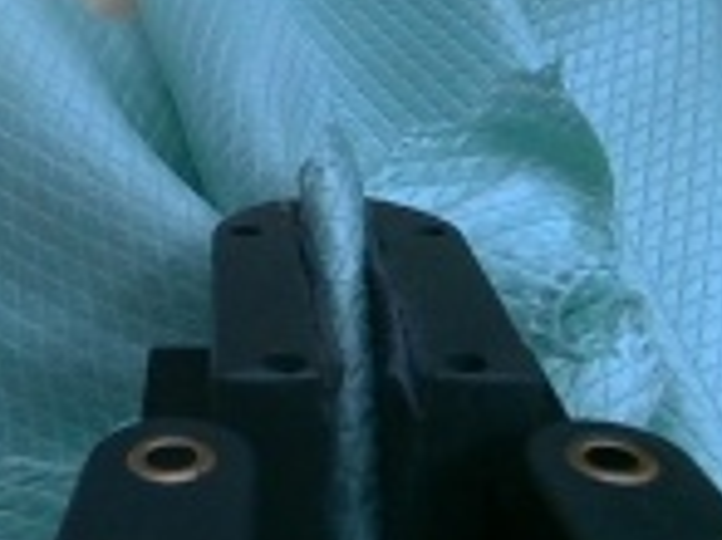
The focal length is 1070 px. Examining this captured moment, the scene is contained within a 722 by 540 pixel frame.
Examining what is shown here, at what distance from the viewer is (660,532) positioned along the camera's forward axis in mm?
66

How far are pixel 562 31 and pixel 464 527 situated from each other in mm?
113

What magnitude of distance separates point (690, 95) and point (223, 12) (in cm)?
7.3

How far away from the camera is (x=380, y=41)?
168mm

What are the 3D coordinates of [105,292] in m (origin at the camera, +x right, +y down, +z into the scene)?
(-0.027, 0.002, 0.111)

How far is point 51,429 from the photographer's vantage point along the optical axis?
0.114 metres

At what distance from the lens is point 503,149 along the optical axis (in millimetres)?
151

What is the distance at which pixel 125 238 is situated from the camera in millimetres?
109

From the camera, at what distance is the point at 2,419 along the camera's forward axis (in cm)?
11.4

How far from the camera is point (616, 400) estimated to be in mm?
112

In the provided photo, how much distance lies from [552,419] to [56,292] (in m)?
0.058

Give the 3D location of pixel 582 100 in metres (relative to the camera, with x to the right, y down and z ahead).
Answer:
(0.033, -0.026, 0.169)

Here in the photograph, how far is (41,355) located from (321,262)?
0.120ft

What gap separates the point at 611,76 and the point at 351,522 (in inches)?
4.19

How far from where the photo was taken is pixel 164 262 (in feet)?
0.356

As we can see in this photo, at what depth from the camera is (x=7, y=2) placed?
0.422ft

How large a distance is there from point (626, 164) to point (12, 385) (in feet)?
0.316

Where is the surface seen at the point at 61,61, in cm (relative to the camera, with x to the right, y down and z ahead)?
(-3.7, -2.5, 12.5)
